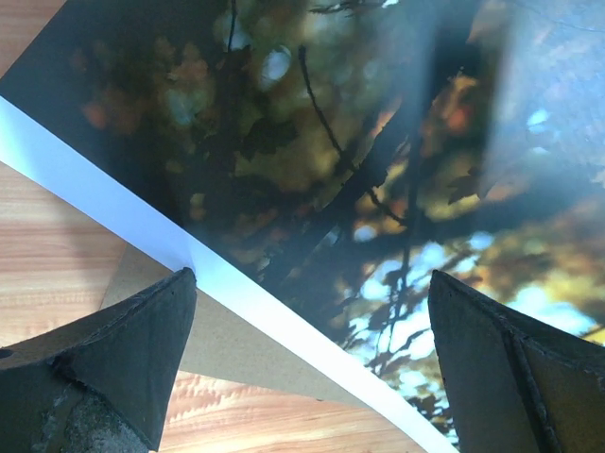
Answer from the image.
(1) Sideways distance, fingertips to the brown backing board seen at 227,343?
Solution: Left: 1.4 inches
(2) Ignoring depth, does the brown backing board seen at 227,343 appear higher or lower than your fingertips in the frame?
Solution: Lower
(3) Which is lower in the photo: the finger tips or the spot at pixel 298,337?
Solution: The spot at pixel 298,337
